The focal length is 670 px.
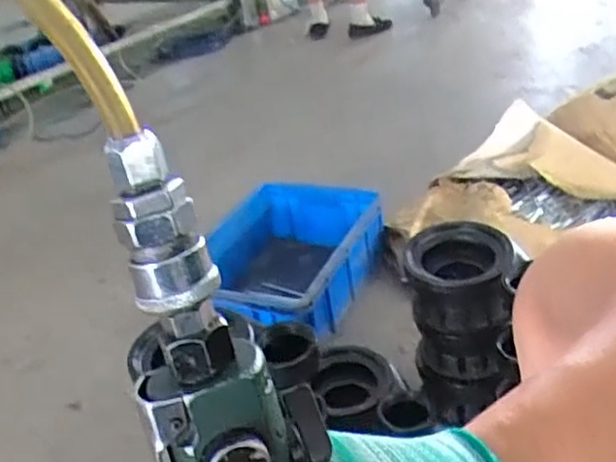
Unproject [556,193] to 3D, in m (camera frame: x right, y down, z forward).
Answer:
(0.495, -0.074, 1.316)

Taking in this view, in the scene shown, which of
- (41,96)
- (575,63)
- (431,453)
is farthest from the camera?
(41,96)

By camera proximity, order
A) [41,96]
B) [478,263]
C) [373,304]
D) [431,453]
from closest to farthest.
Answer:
1. [431,453]
2. [478,263]
3. [373,304]
4. [41,96]

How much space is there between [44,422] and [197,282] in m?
1.024

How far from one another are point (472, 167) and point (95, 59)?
1255mm

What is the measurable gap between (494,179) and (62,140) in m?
1.441

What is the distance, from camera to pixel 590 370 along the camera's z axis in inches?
11.55

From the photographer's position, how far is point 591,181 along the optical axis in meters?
1.278

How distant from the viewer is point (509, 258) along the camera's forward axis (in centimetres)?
85.8

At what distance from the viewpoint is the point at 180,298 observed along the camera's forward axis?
0.188 metres

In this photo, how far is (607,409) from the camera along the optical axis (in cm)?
28.4

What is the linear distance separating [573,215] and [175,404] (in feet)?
4.002

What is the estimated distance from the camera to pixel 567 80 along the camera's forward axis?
210.6 centimetres

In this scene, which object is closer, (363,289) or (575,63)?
(363,289)

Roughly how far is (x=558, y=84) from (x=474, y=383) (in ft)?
4.562

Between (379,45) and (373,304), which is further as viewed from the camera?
(379,45)

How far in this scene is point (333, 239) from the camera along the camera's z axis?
1387 millimetres

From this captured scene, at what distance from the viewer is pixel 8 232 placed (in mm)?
1471

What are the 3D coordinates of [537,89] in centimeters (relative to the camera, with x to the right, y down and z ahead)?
(70.0, -43.0, 201.1)

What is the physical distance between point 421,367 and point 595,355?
2.309ft

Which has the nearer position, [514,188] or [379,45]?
[514,188]

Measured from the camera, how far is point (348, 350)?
101.8cm

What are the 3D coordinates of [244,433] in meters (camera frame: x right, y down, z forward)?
(-0.019, 0.060, 0.200)
